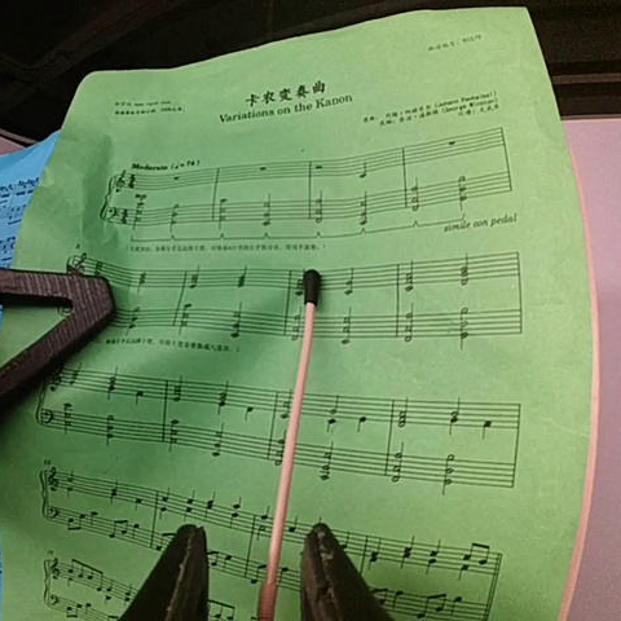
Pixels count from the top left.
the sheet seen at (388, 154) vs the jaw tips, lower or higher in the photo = Higher
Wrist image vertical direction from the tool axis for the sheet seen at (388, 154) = Up
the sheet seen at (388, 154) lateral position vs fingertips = Right by 4.7 centimetres
